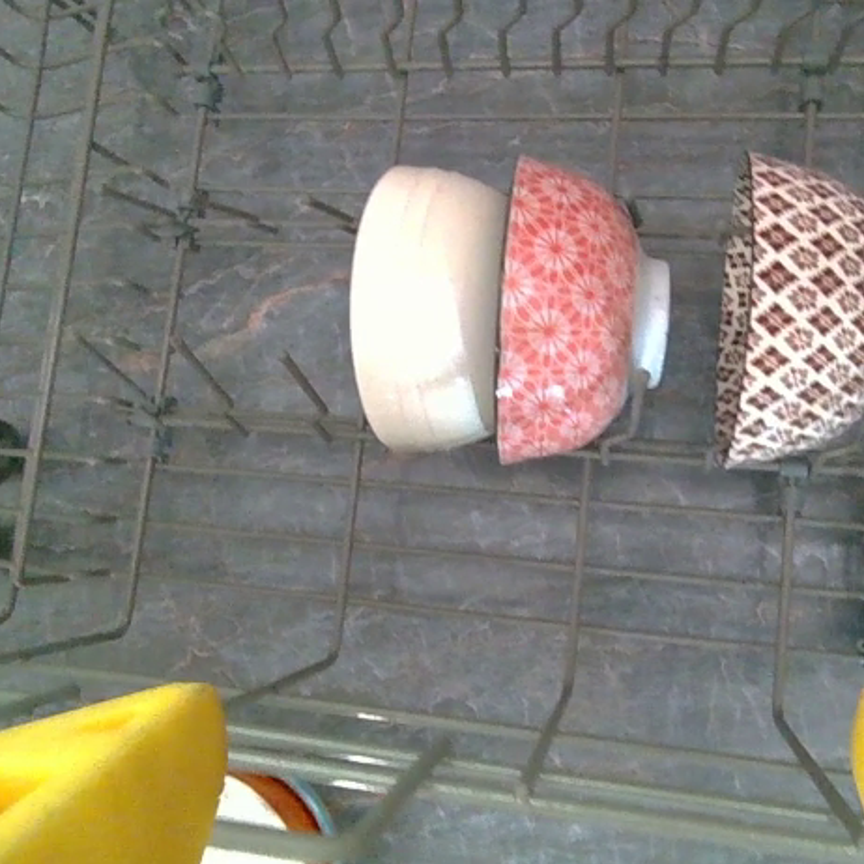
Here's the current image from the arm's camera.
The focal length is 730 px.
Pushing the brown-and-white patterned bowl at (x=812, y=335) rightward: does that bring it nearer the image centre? no
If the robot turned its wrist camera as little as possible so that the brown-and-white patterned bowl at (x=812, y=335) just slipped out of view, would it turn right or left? left
